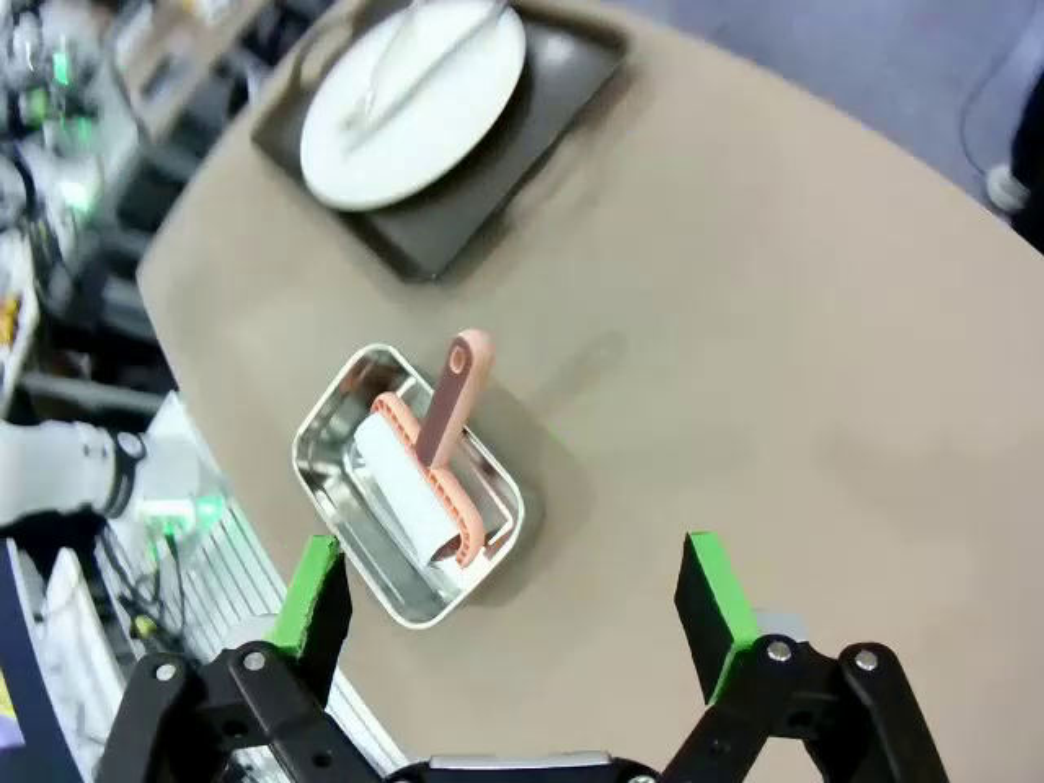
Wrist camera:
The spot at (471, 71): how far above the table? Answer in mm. 18 mm
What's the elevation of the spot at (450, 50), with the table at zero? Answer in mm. 19 mm
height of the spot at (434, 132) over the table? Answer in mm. 16 mm
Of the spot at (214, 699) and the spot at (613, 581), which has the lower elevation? the spot at (613, 581)
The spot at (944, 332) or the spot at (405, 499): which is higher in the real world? the spot at (405, 499)
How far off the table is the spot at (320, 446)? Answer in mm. 37 mm
